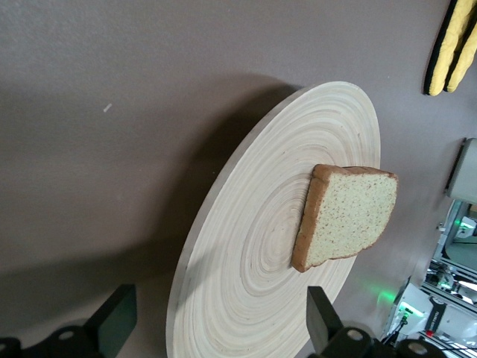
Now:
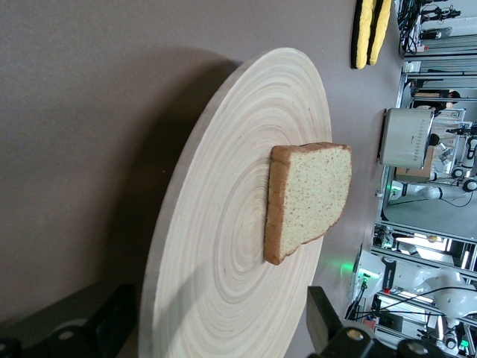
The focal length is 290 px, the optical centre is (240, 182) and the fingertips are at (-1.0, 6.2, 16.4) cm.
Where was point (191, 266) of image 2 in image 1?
[221, 253]
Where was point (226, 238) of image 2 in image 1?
[257, 237]
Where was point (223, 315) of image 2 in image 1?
[242, 303]
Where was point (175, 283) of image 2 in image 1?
[205, 261]
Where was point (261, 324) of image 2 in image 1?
[277, 323]
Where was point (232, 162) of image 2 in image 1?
[272, 173]
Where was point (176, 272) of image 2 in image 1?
[207, 254]
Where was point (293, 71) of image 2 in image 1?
[344, 101]
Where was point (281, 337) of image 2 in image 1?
[294, 340]
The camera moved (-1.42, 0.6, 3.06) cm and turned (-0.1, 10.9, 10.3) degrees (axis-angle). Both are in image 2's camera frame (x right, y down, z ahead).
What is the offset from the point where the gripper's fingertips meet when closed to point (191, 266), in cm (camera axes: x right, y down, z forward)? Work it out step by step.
Same point in image 1: (221, 253)
Lens distortion: small
With the camera's turn undone = (221, 253) rotated by (0.1, -10.9, -10.3) degrees = (178, 262)
Shift in x = 178 - 191 = -13 px
Pixels from centre = 178 - 240 = -62 px
Depth = (focal length · move right - pixels from centre · move ahead) / shift = (290 · (-1.42) - (-62) · 3.06) / (-13) = (-411.8 - (-189.72)) / (-13) = -222.08 / (-13) = 17.1 cm
Right of the camera = (x - centre x) · depth / focal length = (191 - 240) · 17.1 / 290 = -2.9 cm
Down from the camera = (y - centre y) · depth / focal length = (266 - 182) · 17.1 / 290 = 5.0 cm
From the fingertips = (right, down, depth) - fingertips = (-2.9, 5.0, 17.1) - (-1.0, 6.2, 16.4) = (-1.9, -1.2, 0.7) cm
Between the fingers? maybe
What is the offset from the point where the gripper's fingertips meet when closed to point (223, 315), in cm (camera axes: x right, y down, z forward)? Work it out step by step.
Same point in image 1: (242, 303)
Lens distortion: small
With the camera's turn undone = (242, 303) rotated by (0.1, -10.9, -10.3) degrees = (209, 306)
Shift in x = 209 - 223 = -14 px
Pixels from centre = 209 - 240 = -31 px
Depth = (focal length · move right - pixels from centre · move ahead) / shift = (290 · (-1.42) - (-31) · 3.06) / (-14) = (-411.8 - (-94.86)) / (-14) = -316.94 / (-14) = 22.6 cm
Right of the camera ≈ -1.4 cm
Down from the camera ≈ 10.5 cm
From the fingertips = (right, down, depth) - fingertips = (-1.4, 10.5, 22.6) - (-1.0, 6.2, 16.4) = (-0.4, 4.3, 6.2) cm
Between the fingers? no
